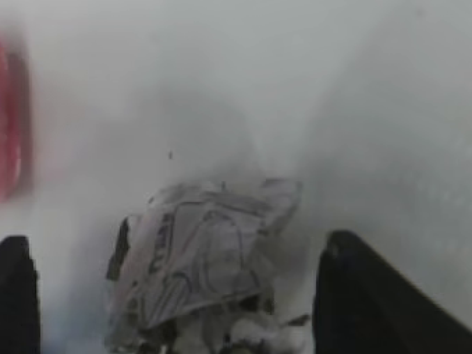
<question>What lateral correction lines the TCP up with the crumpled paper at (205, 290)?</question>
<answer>0.006 meters to the right</answer>
